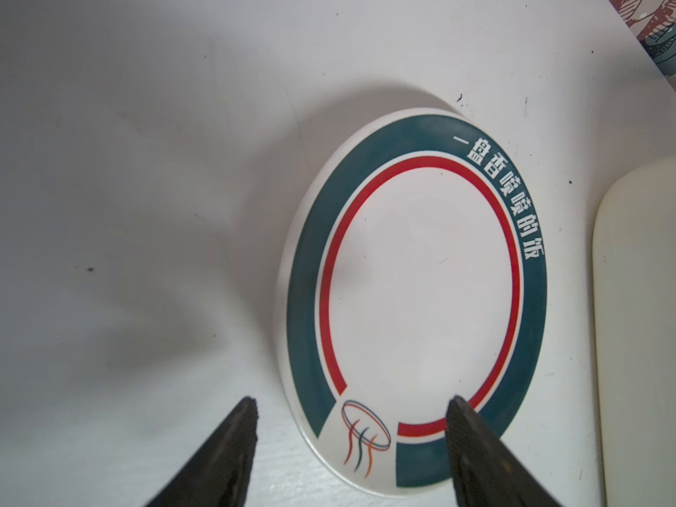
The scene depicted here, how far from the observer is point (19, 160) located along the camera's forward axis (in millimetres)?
89

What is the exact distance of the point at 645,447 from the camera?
217 mm

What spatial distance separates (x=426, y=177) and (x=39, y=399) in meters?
0.172

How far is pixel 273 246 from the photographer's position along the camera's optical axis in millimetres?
124

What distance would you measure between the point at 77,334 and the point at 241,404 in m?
0.058

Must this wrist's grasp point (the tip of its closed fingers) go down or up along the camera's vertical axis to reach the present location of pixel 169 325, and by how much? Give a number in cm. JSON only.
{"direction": "up", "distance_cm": 2.5}

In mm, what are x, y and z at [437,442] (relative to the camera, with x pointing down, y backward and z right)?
(95, -153, 54)

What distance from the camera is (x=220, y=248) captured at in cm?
11.4

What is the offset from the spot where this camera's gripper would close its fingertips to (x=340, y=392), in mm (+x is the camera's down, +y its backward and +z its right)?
(11, -38, -2)

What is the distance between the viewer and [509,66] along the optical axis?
0.193 metres

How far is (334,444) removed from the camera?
126 millimetres

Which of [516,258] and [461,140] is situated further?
[516,258]

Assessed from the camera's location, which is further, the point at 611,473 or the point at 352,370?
the point at 611,473

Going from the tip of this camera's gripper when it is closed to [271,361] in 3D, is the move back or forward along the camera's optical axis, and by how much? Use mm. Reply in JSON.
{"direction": "forward", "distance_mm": 30}

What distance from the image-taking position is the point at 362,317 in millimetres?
143

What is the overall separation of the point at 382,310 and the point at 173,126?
0.385 ft

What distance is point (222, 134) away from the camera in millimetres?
113

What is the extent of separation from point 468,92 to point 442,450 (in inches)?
7.75

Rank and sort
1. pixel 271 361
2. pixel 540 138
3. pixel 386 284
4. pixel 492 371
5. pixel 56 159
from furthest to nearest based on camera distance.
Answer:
pixel 540 138 > pixel 492 371 > pixel 386 284 > pixel 271 361 > pixel 56 159

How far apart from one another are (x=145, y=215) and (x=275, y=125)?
0.059m

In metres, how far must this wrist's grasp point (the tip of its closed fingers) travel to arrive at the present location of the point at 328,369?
0.036

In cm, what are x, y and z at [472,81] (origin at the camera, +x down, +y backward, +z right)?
(-10.3, -17.7, 8.7)

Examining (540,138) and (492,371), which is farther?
(540,138)

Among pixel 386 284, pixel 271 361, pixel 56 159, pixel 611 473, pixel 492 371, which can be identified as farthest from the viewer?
pixel 611 473

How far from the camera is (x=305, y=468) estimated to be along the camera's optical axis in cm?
13.4

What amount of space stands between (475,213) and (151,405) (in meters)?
0.179

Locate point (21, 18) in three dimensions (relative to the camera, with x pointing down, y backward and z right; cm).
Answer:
(-6.6, -8.8, -9.5)
